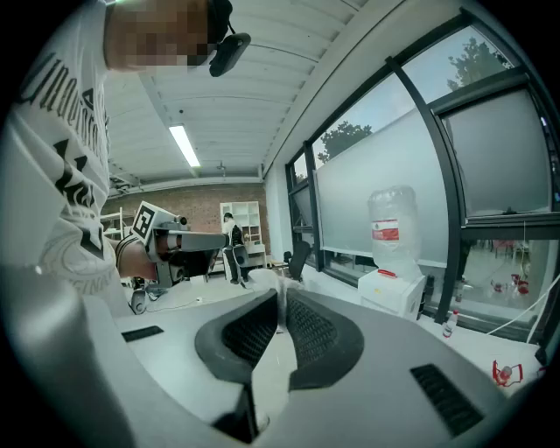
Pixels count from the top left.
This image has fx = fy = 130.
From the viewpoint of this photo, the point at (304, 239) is 2.66 meters away.
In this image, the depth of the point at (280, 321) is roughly 0.10 meters.
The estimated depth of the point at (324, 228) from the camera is 1.99 meters.
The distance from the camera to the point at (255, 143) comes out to 2.38 meters.
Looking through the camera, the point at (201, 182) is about 3.06 meters away.
